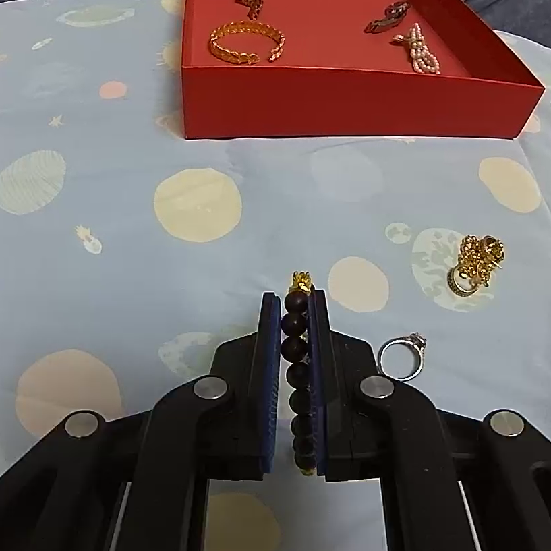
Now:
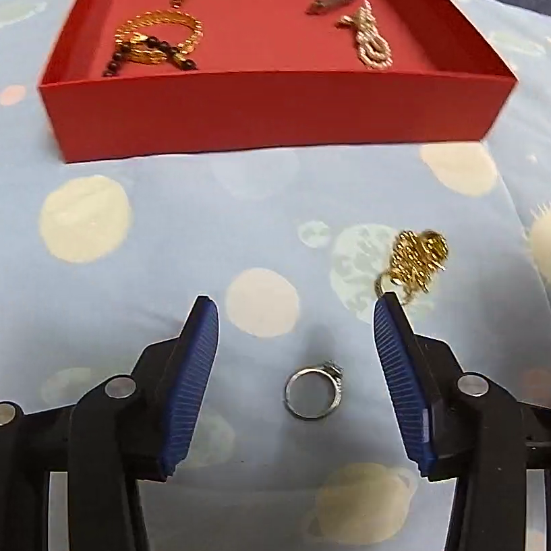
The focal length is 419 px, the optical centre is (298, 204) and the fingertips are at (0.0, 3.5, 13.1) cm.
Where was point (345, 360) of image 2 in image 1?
[427, 333]
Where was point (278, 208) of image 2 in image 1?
[367, 209]
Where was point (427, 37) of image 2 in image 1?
[465, 54]
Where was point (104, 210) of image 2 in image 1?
[217, 199]
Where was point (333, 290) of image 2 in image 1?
[415, 279]
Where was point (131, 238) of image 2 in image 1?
[243, 223]
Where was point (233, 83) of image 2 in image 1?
[314, 79]
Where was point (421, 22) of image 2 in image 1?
[461, 43]
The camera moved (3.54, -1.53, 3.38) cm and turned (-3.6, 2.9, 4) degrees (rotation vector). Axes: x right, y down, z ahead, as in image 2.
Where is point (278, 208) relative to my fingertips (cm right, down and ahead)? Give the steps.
Same point in image 1: (367, 209)
Lens distortion: small
Without the rotation = (367, 209) rotated by (3.6, -2.9, -4) degrees = (345, 179)
Shift in x = 345 - 278 = 67 px
Pixels from centre = 345 - 298 = 47 px
Depth = (focal length * move right - pixels from centre * move ahead) / shift = (419 * 3.54 - 47 * 3.38) / 67 = (1483.26 - 158.86) / 67 = 1324.4 / 67 = 19.8 cm
Right of the camera = (x - centre x) * depth / focal length = (278 - 298) * 19.8 / 419 = -0.9 cm
Down from the camera = (y - centre y) * depth / focal length = (208 - 204) * 19.8 / 419 = 0.2 cm
From the fingertips = (right, down, depth) - fingertips = (-0.9, 0.2, 19.8) - (0.0, 3.5, 13.1) = (-0.9, -3.3, 6.7) cm
Between the fingers? no
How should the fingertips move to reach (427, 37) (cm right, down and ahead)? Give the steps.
Same point in image 1: (465, 54)
Lens distortion: too large to triangulate
Estimated depth: about 28.1 cm
Right of the camera: about 9.6 cm
Down from the camera: about -12.3 cm
From the fingertips = (right, down, depth) - fingertips = (9.6, -12.3, 28.1) - (0.0, 3.5, 13.1) = (9.6, -15.8, 15.0) cm
Between the fingers? no
